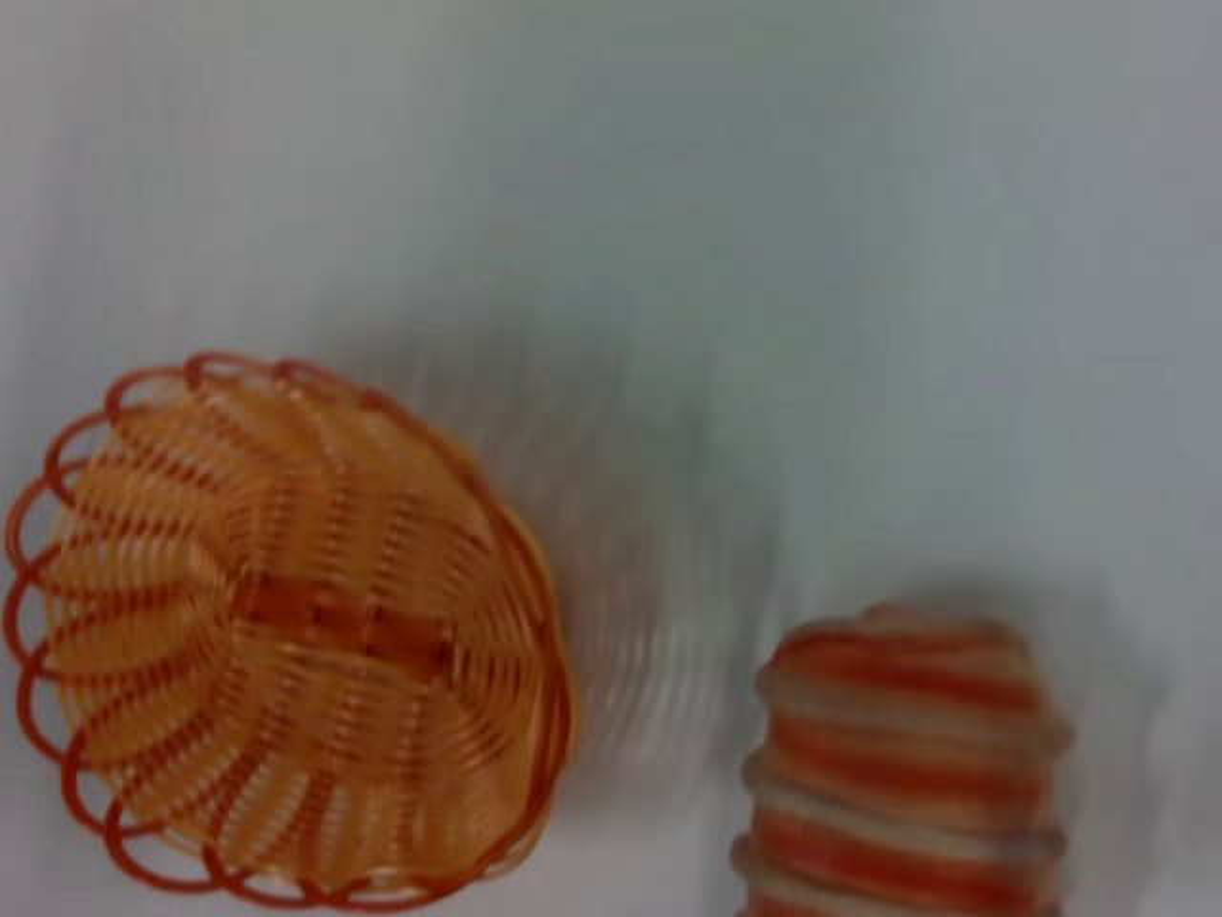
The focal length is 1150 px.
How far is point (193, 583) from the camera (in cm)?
34.4
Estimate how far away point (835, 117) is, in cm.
27.6
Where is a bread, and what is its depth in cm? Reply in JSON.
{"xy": [900, 765], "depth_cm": 21.8}
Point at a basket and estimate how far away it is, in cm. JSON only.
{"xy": [287, 625], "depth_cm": 33.2}
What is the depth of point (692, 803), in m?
0.278
